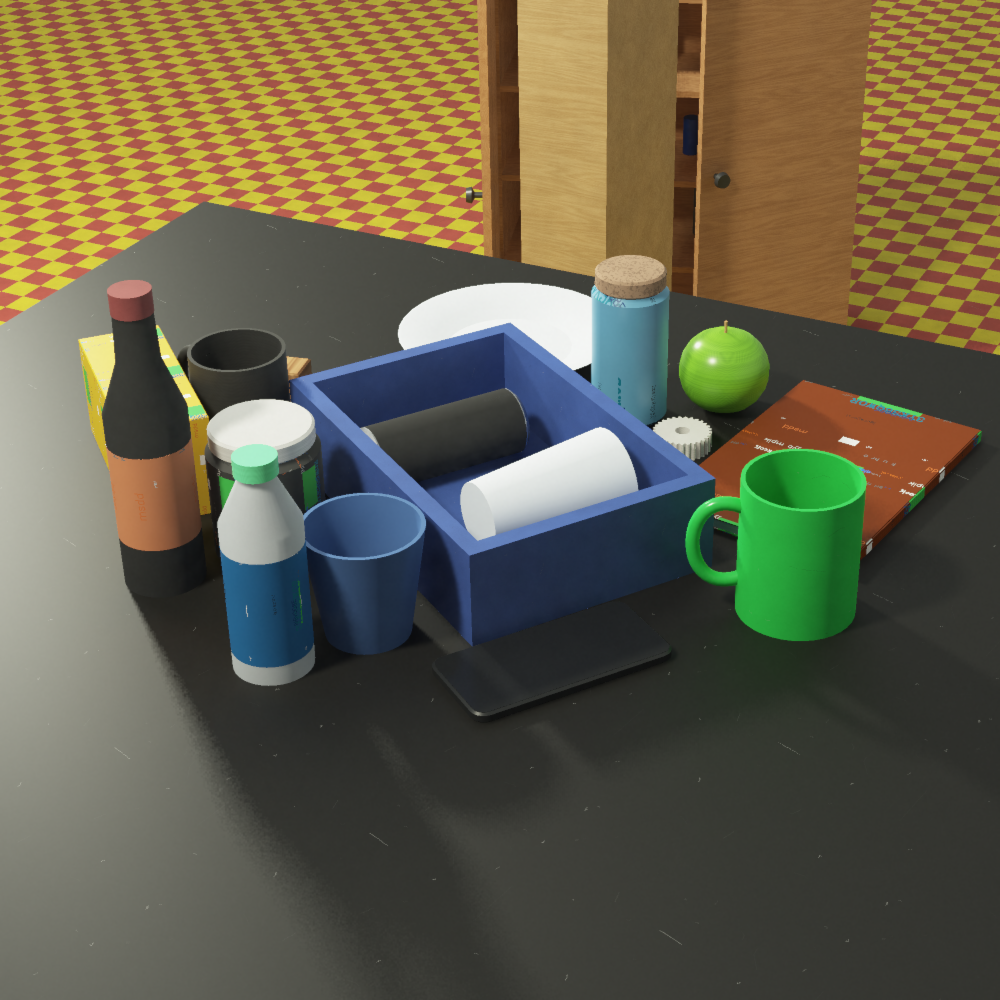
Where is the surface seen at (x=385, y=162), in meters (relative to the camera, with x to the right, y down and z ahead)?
(-0.263, -0.775, 4.554)

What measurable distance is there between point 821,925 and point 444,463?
0.545 metres

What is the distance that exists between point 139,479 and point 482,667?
27.6 cm

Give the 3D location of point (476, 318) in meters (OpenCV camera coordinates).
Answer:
(-0.021, -0.166, 1.810)

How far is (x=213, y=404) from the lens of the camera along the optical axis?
5.061 feet

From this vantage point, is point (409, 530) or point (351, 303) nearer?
point (409, 530)

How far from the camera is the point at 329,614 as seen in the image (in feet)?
4.452

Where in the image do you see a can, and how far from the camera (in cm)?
(454, 434), 154.3 cm

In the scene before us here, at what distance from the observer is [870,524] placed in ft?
4.865

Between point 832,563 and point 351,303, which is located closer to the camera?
point 832,563

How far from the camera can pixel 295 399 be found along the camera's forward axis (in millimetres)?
1561

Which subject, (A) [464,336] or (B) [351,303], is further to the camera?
(B) [351,303]

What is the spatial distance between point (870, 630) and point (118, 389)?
1.795ft

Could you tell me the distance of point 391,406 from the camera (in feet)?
5.268

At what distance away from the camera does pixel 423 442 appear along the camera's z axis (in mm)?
1532

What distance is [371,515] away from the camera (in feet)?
4.565

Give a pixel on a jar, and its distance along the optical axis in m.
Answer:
[631,334], 1.585 m

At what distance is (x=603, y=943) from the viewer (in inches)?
44.17

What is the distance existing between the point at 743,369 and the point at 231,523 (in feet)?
1.679
